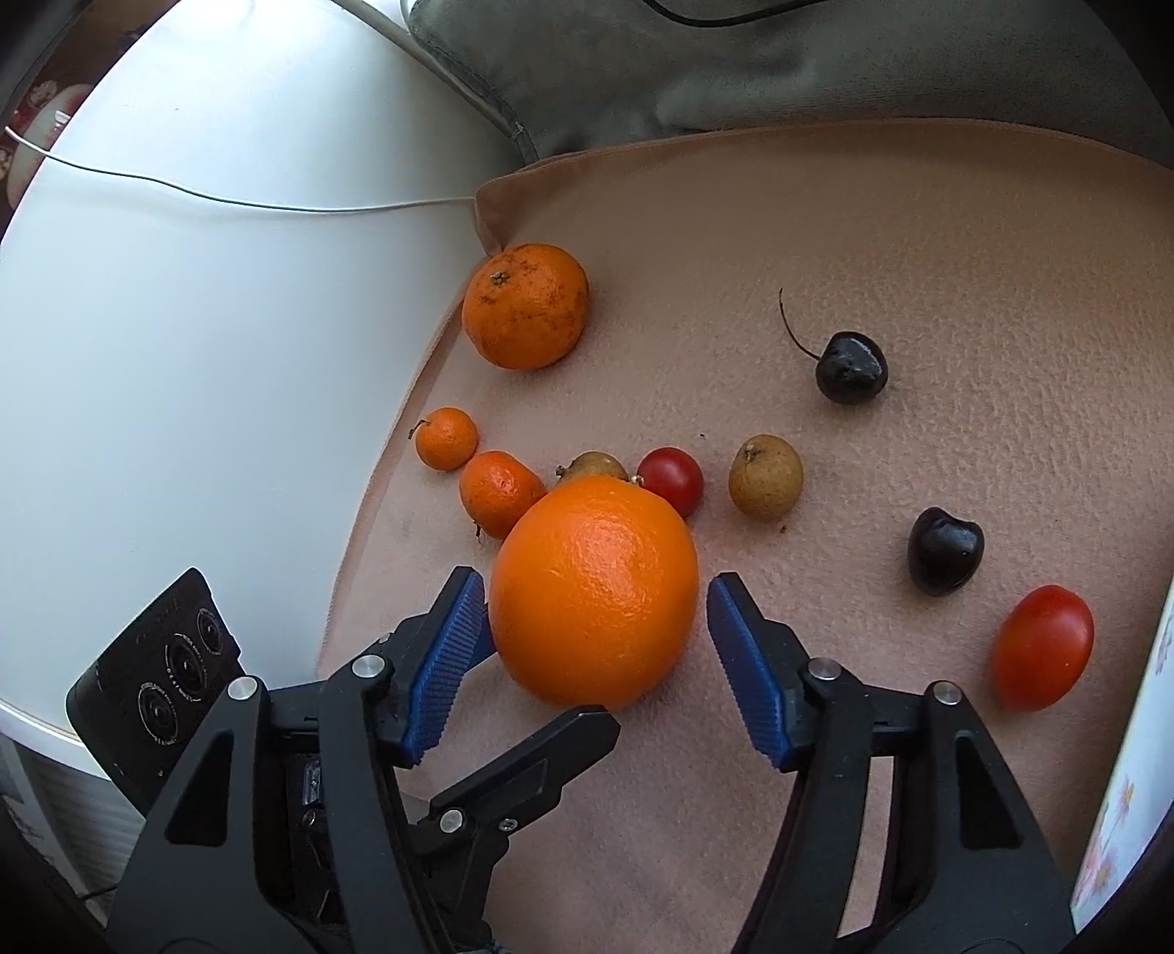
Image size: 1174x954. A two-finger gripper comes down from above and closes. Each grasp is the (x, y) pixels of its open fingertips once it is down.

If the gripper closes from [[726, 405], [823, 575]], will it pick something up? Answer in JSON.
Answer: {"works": true}

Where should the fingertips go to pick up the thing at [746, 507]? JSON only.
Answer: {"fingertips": [[714, 528], [825, 440]]}

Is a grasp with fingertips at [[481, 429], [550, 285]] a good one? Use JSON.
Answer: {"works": false, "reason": "finger_hits_object"}

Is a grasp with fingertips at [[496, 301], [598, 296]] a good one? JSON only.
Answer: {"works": true}

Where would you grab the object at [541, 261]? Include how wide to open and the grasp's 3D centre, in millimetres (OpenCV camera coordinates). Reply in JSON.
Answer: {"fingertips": [[479, 360], [591, 250]], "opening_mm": 89, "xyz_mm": [-32, -85, 234]}

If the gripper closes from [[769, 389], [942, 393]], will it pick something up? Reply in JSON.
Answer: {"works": true}

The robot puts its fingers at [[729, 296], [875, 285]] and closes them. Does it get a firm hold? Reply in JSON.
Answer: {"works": false, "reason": "misses"}

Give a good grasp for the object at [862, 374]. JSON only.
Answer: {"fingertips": [[790, 391], [916, 367]]}

